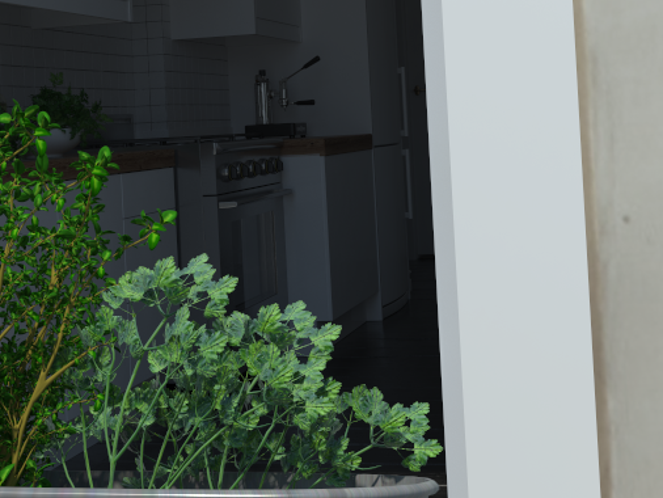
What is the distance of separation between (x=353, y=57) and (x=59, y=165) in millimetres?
2329

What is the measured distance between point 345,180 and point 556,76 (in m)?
3.48

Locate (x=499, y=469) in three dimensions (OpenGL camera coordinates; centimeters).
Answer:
(23, -29, -158)

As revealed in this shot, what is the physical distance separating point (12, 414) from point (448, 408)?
43.4 inches

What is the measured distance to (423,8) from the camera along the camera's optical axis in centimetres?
165

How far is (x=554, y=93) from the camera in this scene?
1.50 m

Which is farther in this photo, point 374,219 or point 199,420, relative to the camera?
point 374,219

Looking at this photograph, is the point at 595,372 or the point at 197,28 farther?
the point at 197,28

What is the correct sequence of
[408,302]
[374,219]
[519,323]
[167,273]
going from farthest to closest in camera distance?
[408,302] > [374,219] > [519,323] > [167,273]

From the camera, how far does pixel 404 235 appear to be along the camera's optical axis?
5929mm

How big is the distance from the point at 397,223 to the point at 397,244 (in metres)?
0.10

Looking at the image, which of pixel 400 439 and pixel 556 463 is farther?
pixel 556 463

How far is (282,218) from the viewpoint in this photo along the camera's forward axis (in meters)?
4.72

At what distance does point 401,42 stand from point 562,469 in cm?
623

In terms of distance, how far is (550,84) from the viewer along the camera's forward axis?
59.0 inches

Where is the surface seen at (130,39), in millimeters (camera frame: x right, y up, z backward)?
(-852, 885, -4895)

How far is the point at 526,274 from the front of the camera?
154 centimetres

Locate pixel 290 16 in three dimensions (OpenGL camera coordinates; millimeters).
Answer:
(-194, 1072, -5280)

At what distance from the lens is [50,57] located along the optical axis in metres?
4.27

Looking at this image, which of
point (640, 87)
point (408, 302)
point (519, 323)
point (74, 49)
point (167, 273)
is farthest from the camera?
point (408, 302)

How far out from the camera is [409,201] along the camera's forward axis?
19.6 ft

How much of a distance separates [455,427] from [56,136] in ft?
7.30

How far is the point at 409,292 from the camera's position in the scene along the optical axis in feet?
19.9
